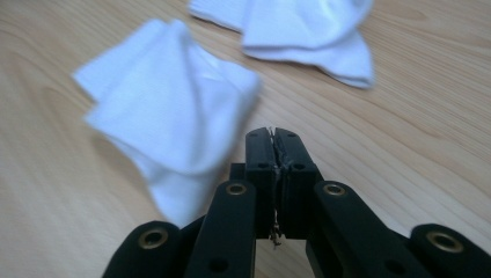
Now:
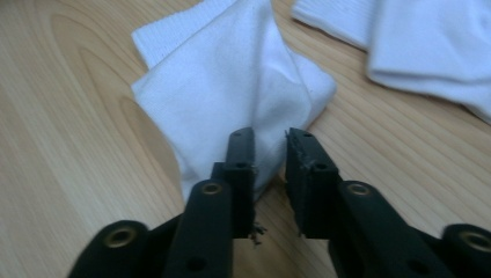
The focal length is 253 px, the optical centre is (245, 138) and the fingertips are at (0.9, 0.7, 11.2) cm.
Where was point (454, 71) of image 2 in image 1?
[303, 41]
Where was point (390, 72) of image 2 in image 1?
[258, 46]
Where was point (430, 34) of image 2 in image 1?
[287, 15]
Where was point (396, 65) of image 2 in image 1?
[260, 40]
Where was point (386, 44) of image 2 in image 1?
[253, 25]
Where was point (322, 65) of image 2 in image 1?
[211, 48]
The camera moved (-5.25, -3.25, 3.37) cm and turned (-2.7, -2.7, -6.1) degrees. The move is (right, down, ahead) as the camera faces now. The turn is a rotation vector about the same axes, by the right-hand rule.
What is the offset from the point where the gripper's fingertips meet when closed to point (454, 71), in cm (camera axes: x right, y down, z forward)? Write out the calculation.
Same point in image 1: (303, 41)
Lens distortion: small
With the camera's turn undone = (303, 41) rotated by (2.7, 2.7, 6.1) degrees = (328, 33)
Parallax in x = 328 - 454 = -126 px
Pixels from centre = 328 - 245 = 83 px
Depth = (focal length · move right - pixels from centre · move ahead) / parallax = (253 · (-5.25) - 83 · 3.37) / (-126) = (-1328.25 - 279.71) / (-126) = -1607.96 / (-126) = 12.8 cm
Right of the camera ≈ 10.7 cm
Down from the camera ≈ -3.5 cm
From the fingertips = (right, down, depth) - fingertips = (10.7, -3.5, 12.8) - (0.9, 0.7, 11.2) = (9.8, -4.2, 1.6) cm
Is that point where the fingertips would close? no
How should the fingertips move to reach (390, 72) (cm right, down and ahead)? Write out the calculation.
Same point in image 1: (258, 46)
Lens distortion: small
With the camera's turn undone = (258, 46) rotated by (2.7, 2.7, 6.1) degrees = (281, 34)
Parallax in x = 281 - 390 = -109 px
Pixels from centre = 281 - 245 = 36 px
Depth = (focal length · move right - pixels from centre · move ahead) / parallax = (253 · (-5.25) - 36 · 3.37) / (-109) = (-1328.25 - 121.32) / (-109) = -1449.57 / (-109) = 13.3 cm
Right of the camera = (x - centre x) · depth / focal length = (390 - 245) · 13.3 / 253 = 7.6 cm
Down from the camera = (y - centre y) · depth / focal length = (72 - 138) · 13.3 / 253 = -3.5 cm
From the fingertips = (right, down, depth) - fingertips = (7.6, -3.5, 13.3) - (0.9, 0.7, 11.2) = (6.7, -4.2, 2.1) cm
Is that point where the fingertips would close? no
